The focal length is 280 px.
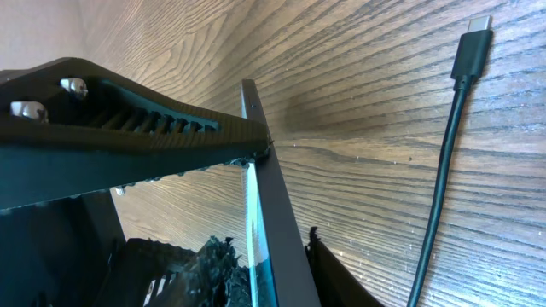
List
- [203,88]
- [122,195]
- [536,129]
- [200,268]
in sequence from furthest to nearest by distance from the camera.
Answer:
[122,195] → [203,88] → [536,129] → [200,268]

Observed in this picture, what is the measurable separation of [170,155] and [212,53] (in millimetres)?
236

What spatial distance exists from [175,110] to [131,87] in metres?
0.019

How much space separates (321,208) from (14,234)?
0.173 m

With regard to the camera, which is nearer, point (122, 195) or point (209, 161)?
point (209, 161)

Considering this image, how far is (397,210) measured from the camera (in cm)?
16.6

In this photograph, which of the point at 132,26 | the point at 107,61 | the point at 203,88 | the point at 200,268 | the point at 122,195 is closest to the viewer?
the point at 200,268

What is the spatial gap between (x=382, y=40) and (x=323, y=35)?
0.042 meters

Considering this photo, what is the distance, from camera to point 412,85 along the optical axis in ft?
0.488

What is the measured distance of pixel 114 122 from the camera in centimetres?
8.8

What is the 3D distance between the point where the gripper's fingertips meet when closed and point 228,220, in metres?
0.228

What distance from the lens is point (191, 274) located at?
0.221 feet

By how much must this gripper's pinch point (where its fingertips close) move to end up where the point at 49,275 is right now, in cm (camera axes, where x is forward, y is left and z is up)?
(0.0, 7.7, -0.8)

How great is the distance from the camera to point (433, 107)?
0.143 m

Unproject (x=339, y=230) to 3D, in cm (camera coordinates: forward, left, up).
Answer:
(20.1, -5.0, -5.7)

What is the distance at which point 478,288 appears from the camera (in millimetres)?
142

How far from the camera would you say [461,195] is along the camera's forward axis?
0.140 metres

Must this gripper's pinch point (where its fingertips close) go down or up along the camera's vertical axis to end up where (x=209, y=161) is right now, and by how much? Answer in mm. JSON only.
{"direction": "up", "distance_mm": 32}

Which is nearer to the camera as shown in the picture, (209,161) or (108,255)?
(209,161)

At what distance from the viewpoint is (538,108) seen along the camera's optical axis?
11.5 centimetres

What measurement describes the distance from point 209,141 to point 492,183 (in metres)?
0.134

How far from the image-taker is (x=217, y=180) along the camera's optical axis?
31.7 cm

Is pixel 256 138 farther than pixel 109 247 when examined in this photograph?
No

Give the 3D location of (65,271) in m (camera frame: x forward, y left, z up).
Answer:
(0.106, 0.079, -0.046)

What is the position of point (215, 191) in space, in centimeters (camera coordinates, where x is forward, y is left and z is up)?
(32.5, 6.5, -4.6)

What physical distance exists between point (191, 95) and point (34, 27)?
23.30 inches

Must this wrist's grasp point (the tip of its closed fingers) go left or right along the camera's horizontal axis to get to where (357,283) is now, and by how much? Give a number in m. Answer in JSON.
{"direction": "right", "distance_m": 0.020}
